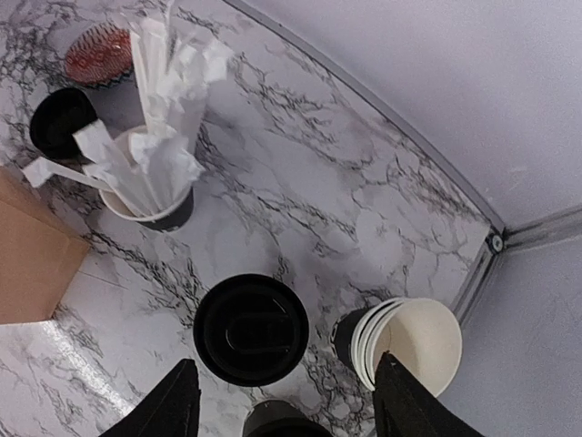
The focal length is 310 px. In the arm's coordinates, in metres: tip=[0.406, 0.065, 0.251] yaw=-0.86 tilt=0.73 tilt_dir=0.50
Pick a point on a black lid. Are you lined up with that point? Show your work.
Black lid: at (251, 325)
Where the gripper would land, going straight down: (252, 333)
Gap right in the image: about -0.001 m
Gap up in the image: about 0.007 m
Image right, in the arm's axes = (cos(yaw), sin(yaw)) = (cos(-0.86), sin(-0.86)) = (0.652, -0.758)
Image up, in the arm's axes = (-sin(yaw), cos(yaw)) = (0.758, 0.652)
Move = gap right * image right + gap up * image up = -0.001 * (0.652, -0.758) + 0.007 * (0.758, 0.652) = (0.005, 0.005) m
Target = tip + move = (0.406, 0.065) + (0.005, 0.005) = (0.411, 0.070) m
Distance to move = sqrt(0.005^2 + 0.005^2) = 0.007 m
Lined up (within 0.02 m)? 0.007 < 0.02, so yes
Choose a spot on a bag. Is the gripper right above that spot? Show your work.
Bag: at (43, 252)
Where the gripper would land, going straight down: (252, 333)
Gap right in the image: about -0.186 m
Gap up in the image: about 0.054 m
Image right, in the arm's axes = (cos(yaw), sin(yaw)) = (cos(-0.86), sin(-0.86)) = (0.652, -0.758)
Image up, in the arm's axes = (-sin(yaw), cos(yaw)) = (0.758, 0.652)
Move = gap right * image right + gap up * image up = -0.186 * (0.652, -0.758) + 0.054 * (0.758, 0.652) = (-0.080, 0.176) m
Target = tip + move = (0.406, 0.065) + (-0.080, 0.176) = (0.326, 0.241) m
Distance to move = sqrt((-0.080)^2 + 0.176^2) = 0.193 m
Lined up (within 0.02 m)? 0.193 >= 0.02, so no
